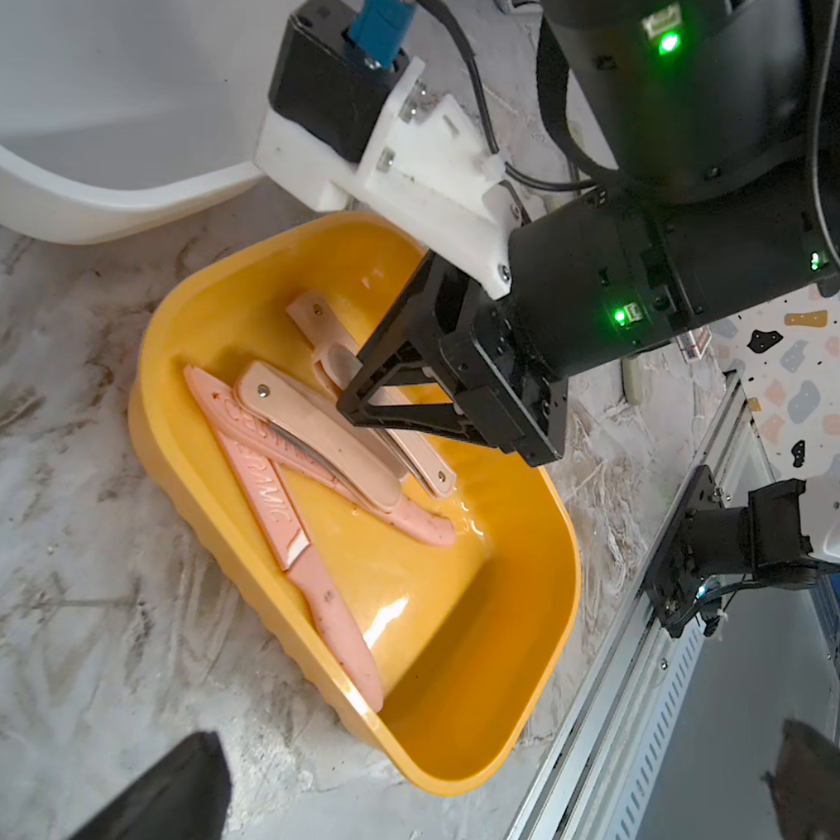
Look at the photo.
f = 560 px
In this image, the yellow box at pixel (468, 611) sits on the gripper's left.
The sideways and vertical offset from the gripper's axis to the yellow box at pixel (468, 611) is 0.8 inches left and 6.1 inches down.
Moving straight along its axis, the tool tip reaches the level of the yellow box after 7.8 inches.
